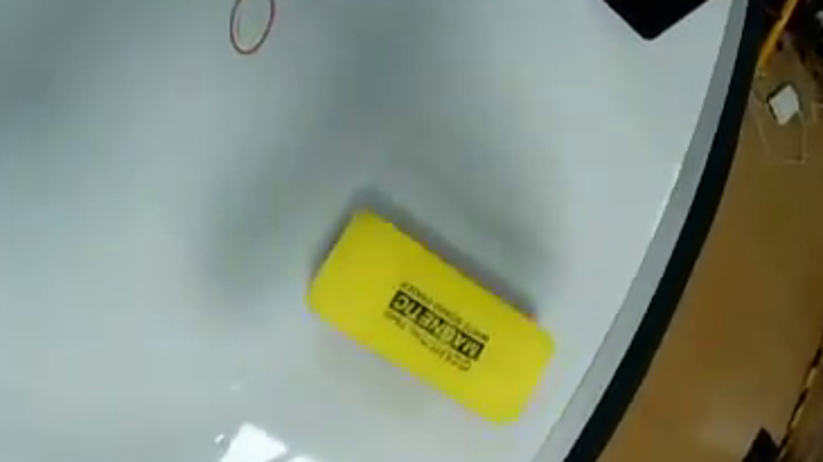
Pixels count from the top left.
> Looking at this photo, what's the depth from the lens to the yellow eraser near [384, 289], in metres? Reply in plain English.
The camera sees the yellow eraser near [384, 289] at a depth of 0.198 metres.
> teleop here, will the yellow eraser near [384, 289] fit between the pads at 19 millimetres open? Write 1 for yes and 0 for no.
0
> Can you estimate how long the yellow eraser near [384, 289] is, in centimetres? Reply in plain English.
In the real world, the longest dimension of the yellow eraser near [384, 289] is about 10.8 centimetres.
